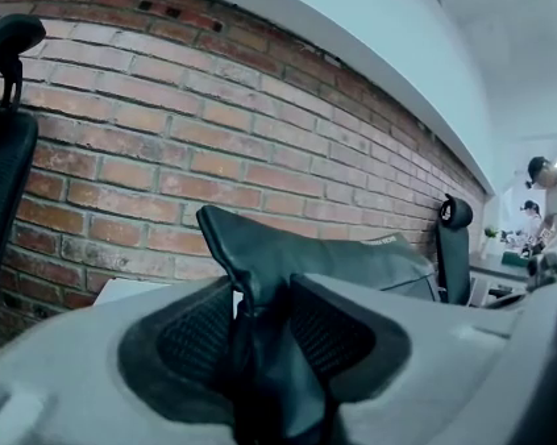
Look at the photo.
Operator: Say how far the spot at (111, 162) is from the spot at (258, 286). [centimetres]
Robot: Roughly 39.8 cm.
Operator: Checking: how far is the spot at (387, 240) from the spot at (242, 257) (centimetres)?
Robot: Roughly 19.5 cm.
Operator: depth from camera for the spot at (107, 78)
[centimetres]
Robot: Roughly 25.2 cm.
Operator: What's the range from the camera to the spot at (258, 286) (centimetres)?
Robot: Roughly 10.1 cm.
